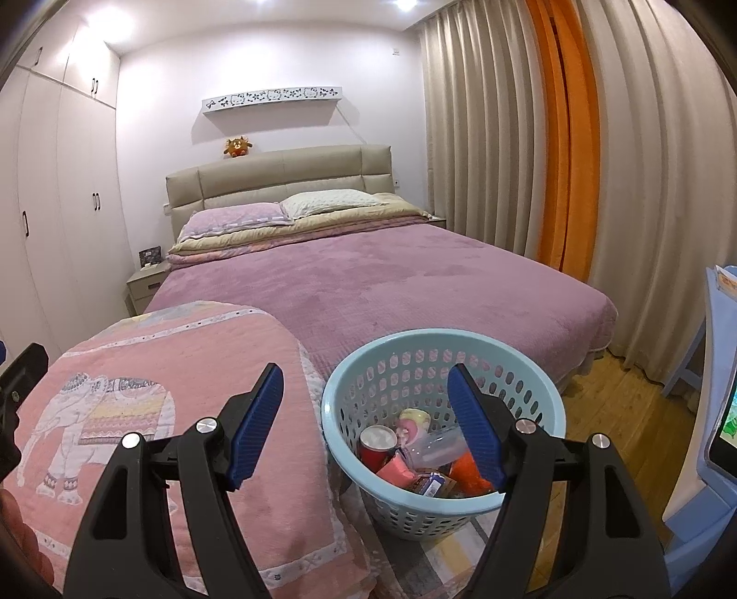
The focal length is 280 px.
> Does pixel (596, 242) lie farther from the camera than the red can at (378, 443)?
yes
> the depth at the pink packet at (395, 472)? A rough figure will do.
28 centimeters
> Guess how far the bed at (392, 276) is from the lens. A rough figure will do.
102 centimeters
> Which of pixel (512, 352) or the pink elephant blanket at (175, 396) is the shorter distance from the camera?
the pink elephant blanket at (175, 396)
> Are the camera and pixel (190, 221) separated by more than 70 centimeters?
yes
